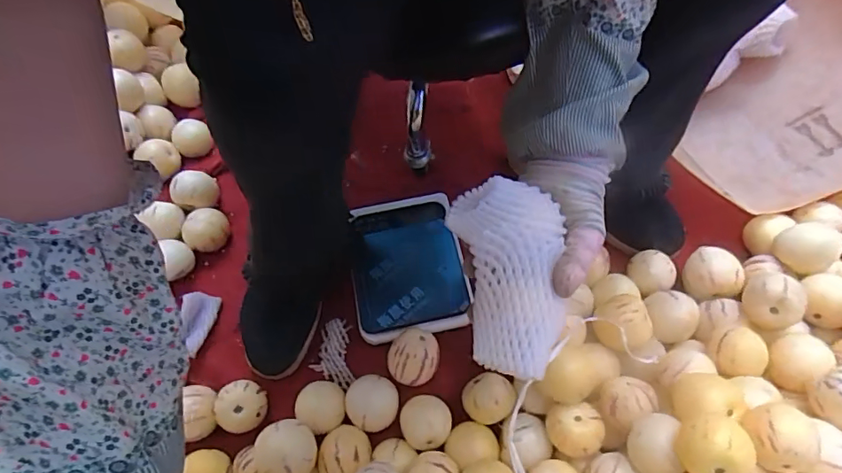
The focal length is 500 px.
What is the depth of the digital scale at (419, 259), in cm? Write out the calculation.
Edge pixels: (403, 199), (430, 332)
Physical size ≈ 15.8 cm
Apparent size = √((430 - 403)² + (332 - 199)²) = 136 px
Depth = focal length · physical size / apparent size = 500 · 15.8 / 136 = 58.1 cm
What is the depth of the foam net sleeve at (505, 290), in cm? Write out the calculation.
Edge pixels: (496, 175), (539, 380)
Physical size ≈ 14.5 cm
Apparent size = √((539 - 496)² + (380 - 175)²) = 209 px
Depth = focal length · physical size / apparent size = 500 · 14.5 / 209 = 34.7 cm
